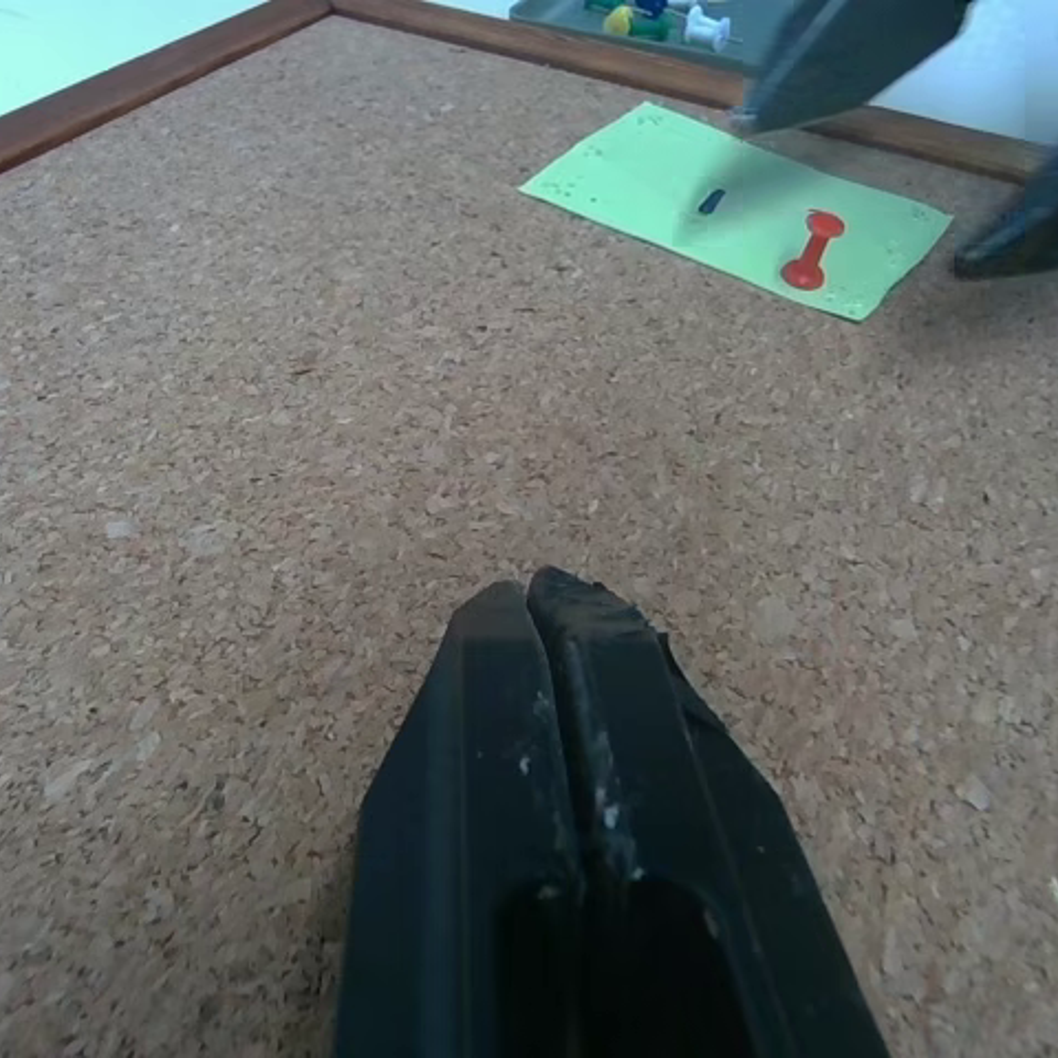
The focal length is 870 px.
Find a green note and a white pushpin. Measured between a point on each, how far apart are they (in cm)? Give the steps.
Green note: at (640, 177), depth ≈ 18.2 cm
White pushpin: at (704, 31), depth ≈ 25.2 cm
Gap in the image plane ≈ 8.1 cm
Depth gap = 25.2 - 18.2 = 7.0 cm
Distance = sqrt(gap in the image plane^2 + depth gap^2) = sqrt(8.1^2 + 7.0^2) = 10.7 cm
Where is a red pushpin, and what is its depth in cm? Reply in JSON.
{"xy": [801, 274], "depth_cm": 15.7}
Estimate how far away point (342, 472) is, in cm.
12.3
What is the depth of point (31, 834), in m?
0.089
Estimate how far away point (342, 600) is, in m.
0.109
